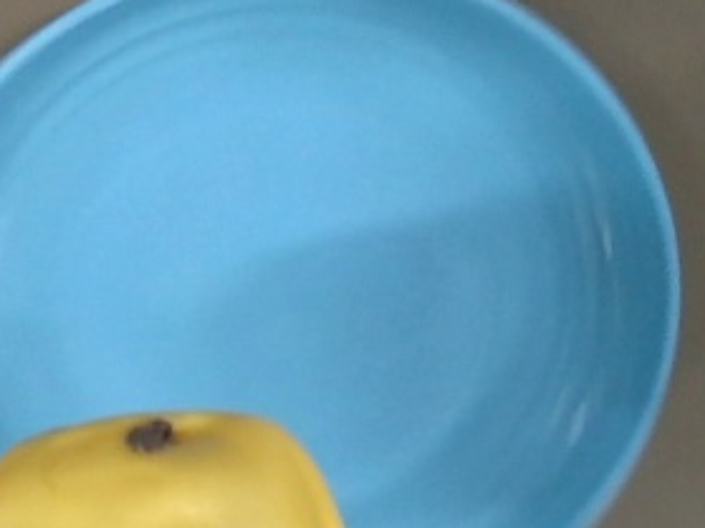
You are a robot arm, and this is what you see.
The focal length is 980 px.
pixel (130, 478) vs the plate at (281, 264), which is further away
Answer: the plate at (281, 264)
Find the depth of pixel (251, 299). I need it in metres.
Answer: around 0.249 m
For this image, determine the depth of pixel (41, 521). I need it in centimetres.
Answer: around 12.7 cm
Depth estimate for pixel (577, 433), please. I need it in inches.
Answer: around 10.7 in
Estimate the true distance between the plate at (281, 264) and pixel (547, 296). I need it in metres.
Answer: around 0.069 m
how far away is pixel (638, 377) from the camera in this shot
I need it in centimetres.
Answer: around 26.2 cm
